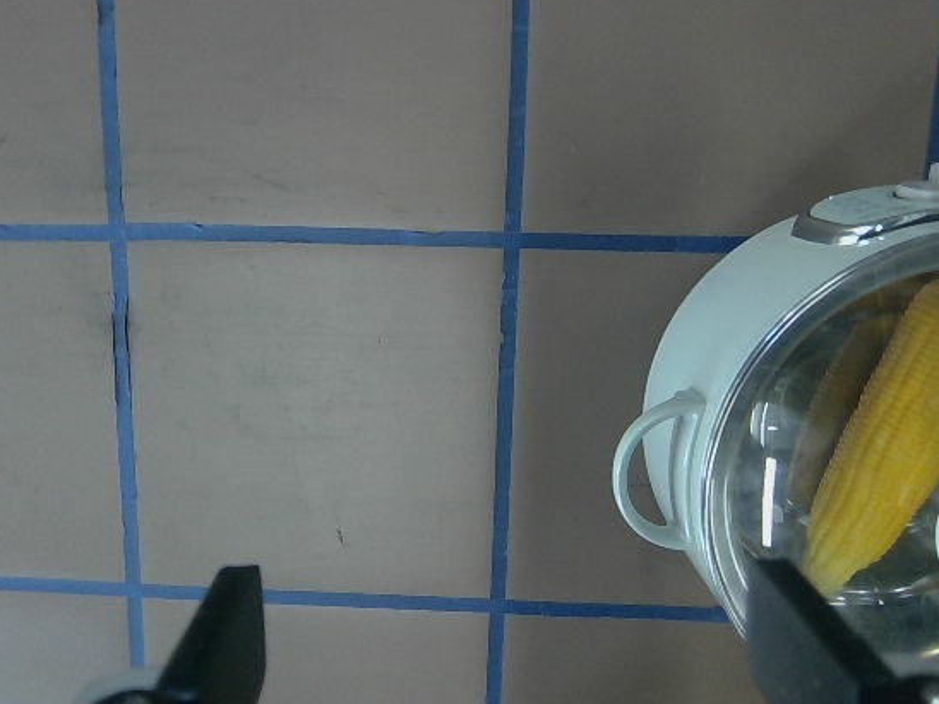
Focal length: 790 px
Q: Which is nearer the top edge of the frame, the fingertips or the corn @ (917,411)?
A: the corn @ (917,411)
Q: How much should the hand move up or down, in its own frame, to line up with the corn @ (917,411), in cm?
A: 2.3 cm down
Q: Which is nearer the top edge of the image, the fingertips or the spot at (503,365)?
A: the spot at (503,365)
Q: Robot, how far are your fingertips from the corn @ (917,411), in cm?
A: 31.6 cm
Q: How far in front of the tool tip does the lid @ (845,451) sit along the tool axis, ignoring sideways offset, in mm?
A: 247 mm
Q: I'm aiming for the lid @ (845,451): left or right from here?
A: right
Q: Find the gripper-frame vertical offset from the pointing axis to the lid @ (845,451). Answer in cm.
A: 5.0 cm down
